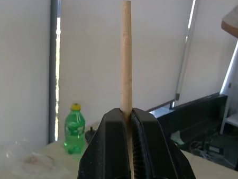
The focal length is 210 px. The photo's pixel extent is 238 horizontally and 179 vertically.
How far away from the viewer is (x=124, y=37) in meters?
0.104

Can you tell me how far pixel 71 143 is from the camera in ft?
1.989

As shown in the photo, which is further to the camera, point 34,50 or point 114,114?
point 34,50

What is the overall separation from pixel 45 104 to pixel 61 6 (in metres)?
0.400

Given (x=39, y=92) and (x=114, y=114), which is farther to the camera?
(x=39, y=92)

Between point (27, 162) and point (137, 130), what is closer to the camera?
point (137, 130)

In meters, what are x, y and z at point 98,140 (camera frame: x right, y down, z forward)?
(-0.007, 0.017, 0.071)

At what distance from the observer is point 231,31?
2.904 feet

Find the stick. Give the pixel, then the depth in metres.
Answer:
(126, 50), 0.102 metres

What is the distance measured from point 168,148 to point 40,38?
79.4 centimetres

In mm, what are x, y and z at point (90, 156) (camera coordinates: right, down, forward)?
(-9, 21, 66)

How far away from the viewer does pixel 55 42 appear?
2.709 ft

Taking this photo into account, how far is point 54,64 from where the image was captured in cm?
85.8

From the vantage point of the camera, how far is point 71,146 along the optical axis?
60.9cm

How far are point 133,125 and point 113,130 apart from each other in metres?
0.016

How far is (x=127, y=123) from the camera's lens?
0.310 ft

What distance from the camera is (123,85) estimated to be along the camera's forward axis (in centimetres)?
10.0
